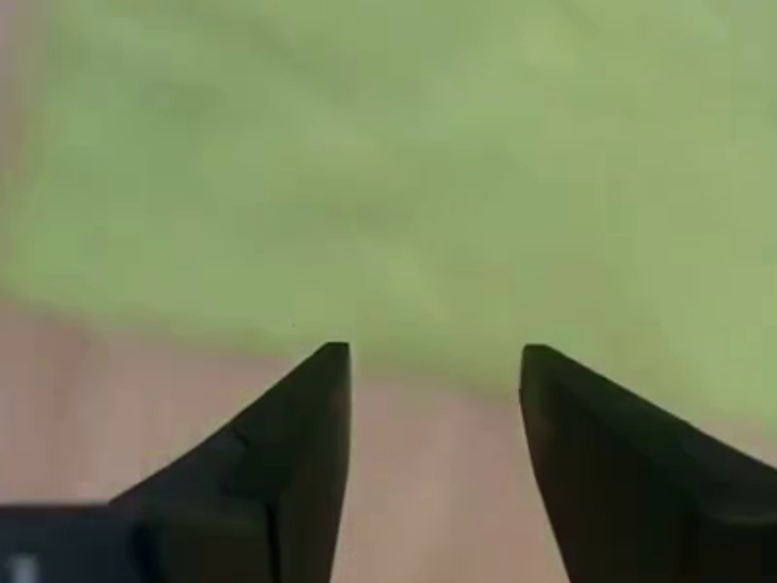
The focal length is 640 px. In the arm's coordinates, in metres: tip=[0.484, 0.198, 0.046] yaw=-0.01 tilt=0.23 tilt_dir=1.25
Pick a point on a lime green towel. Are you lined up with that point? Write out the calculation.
Lime green towel: pixel (441, 142)
Going straight down, the gripper lands at: (415, 318)
Gap right in the picture ~ 0.006 m
Gap up in the picture ~ 0.043 m
Picture right, in the arm's axes = (cos(yaw), sin(yaw)) = (cos(-0.01), sin(-0.01)) = (1.000, -0.010)
Picture up, in the arm's axes = (-sin(yaw), cos(yaw)) = (0.010, 1.000)
Move = gap right * picture right + gap up * picture up = 0.006 * (1.000, -0.010) + 0.043 * (0.010, 1.000) = (0.006, 0.043) m
Target = tip + move = (0.484, 0.198) + (0.006, 0.043) = (0.490, 0.241) m
Length of the move = sqrt(0.006**2 + 0.043**2) = 0.043 m
Lined up (within 0.02 m)? 0.043 >= 0.02, so no
